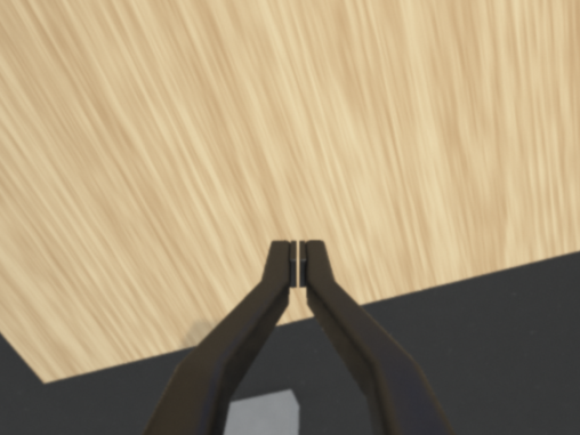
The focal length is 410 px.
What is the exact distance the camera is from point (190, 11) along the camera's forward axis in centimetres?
20.8

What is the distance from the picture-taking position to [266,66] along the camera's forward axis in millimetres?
218

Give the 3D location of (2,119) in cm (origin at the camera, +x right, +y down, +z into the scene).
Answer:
(-16.6, -5.7, 23.7)

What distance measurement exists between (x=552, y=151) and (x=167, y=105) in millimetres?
220

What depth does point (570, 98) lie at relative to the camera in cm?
21.8

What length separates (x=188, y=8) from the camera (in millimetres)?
207

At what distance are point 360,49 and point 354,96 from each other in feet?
0.08

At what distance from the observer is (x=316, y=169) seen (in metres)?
0.24

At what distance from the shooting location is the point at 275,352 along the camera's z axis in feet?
4.91

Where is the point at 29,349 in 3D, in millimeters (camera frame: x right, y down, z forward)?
(-205, 104, 319)

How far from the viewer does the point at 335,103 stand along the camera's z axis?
0.23 meters

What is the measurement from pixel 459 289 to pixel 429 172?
4.015 ft

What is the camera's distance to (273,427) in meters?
1.45

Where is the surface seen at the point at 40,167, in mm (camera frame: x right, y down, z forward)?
(-152, -31, 250)

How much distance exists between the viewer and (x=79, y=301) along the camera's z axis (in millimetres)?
295
